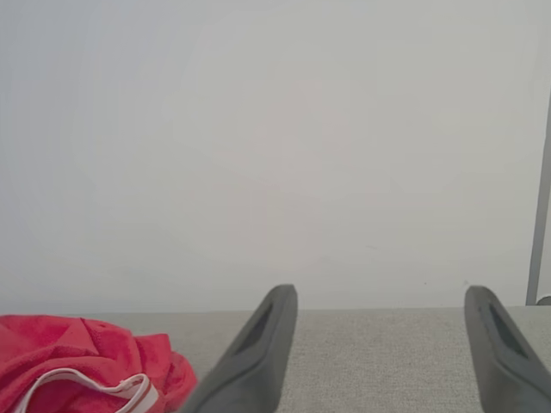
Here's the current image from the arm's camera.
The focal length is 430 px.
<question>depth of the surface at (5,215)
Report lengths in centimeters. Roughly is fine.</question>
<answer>Roughly 74cm</answer>
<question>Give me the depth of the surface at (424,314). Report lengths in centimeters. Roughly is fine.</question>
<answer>Roughly 45cm</answer>
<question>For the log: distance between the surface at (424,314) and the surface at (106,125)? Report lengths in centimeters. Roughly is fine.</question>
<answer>Roughly 51cm</answer>
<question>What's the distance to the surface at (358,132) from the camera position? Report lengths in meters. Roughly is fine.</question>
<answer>Roughly 0.59m</answer>
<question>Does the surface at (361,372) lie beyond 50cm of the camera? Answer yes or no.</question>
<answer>No</answer>
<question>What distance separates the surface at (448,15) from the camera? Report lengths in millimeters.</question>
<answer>Roughly 520mm</answer>
